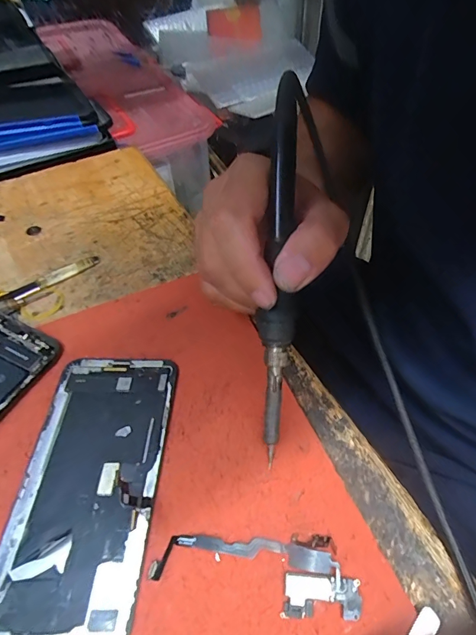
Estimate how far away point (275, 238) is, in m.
0.193
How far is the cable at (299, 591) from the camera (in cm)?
17.9
